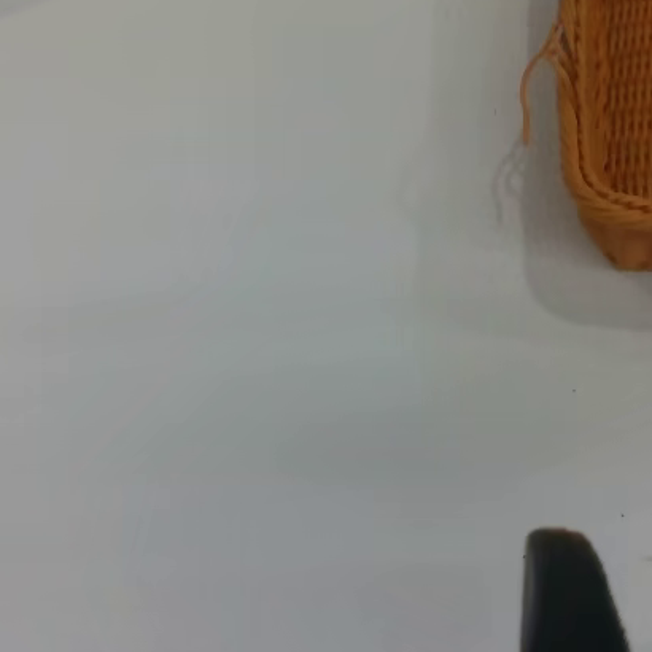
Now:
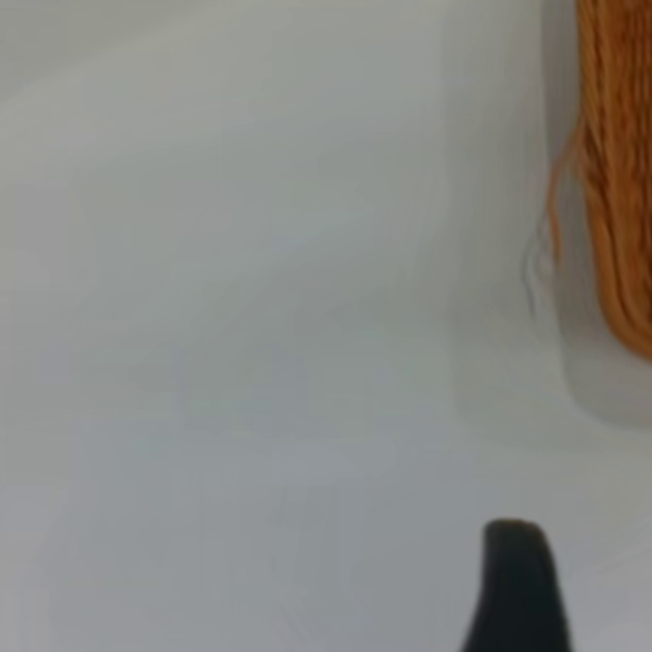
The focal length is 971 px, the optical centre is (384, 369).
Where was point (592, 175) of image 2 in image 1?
[563, 68]
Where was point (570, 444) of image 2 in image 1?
[527, 331]
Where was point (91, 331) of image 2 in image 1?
[77, 209]
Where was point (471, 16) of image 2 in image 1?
out of view
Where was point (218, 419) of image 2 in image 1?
[191, 291]
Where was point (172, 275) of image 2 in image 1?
[160, 166]
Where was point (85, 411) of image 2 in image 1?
[62, 277]
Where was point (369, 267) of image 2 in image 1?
[349, 171]
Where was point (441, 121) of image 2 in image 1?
[427, 53]
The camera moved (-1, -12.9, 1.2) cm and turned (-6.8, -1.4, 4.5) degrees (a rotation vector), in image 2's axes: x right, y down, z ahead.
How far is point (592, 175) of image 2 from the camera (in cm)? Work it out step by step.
Match in image 1: (563, 68)
Lens distortion: small
With the camera's turn undone = (563, 68) rotated by (6.8, 1.4, -4.5) degrees = (566, -81)
Disparity in y = -81 − 175 = -256 px
Pixels from centre = -81 − 369 = -450 px
Depth = (focal length × move down − pixels from centre × move ahead) / disparity = (971 × (-12.9) − (-450) × 1.2) / (-256) = (-12525.9 − (-540)) / (-256) = -11985.9 / (-256) = 46.8 cm
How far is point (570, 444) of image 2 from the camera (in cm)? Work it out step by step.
Match in image 1: (527, 331)
Lens distortion: small
With the camera's turn undone = (527, 331) rotated by (6.8, 1.4, -4.5) degrees = (545, 202)
Disparity in y = 202 − 444 = -242 px
Pixels from centre = 202 − 369 = -167 px
Depth = (focal length × move down − pixels from centre × move ahead) / disparity = (971 × (-12.9) − (-167) × 1.2) / (-242) = (-12525.9 − (-200.4)) / (-242) = -12325.5 / (-242) = 50.9 cm
